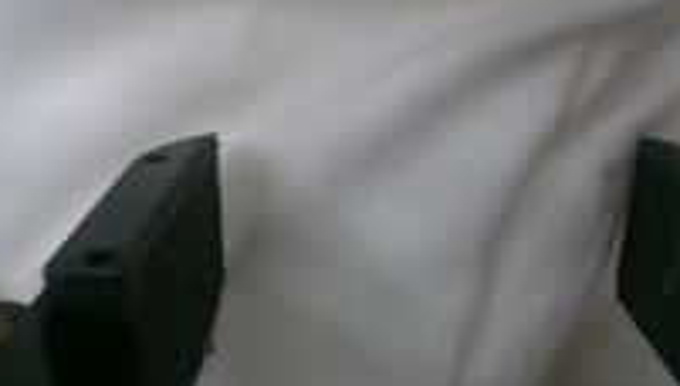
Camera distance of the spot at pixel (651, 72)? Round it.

11 centimeters from the camera.

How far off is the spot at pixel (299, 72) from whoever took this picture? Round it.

The camera is 11 centimeters from the spot at pixel (299, 72).

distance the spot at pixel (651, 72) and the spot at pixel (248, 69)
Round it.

It comes to 6 centimeters.

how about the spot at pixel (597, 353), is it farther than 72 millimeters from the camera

yes

